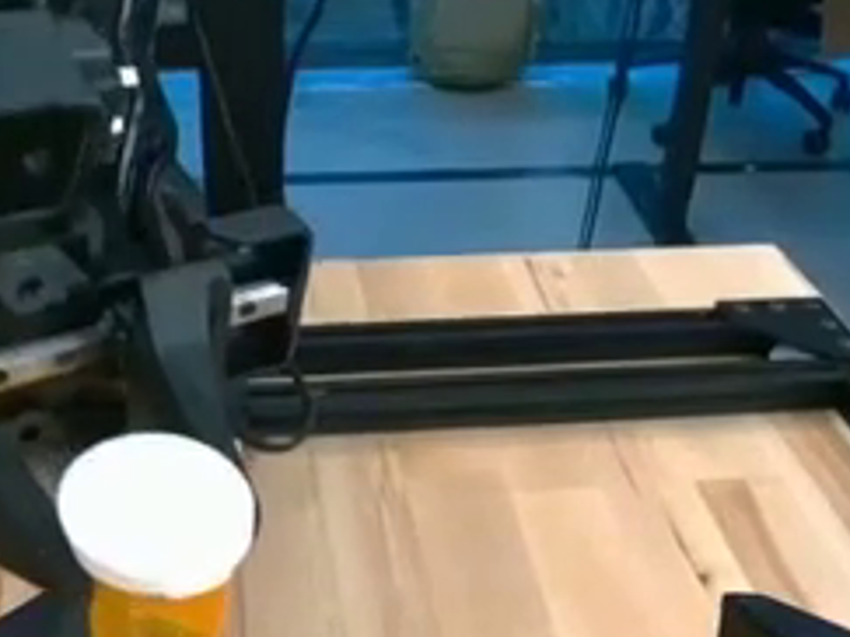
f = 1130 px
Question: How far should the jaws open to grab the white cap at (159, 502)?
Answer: 1.7 inches

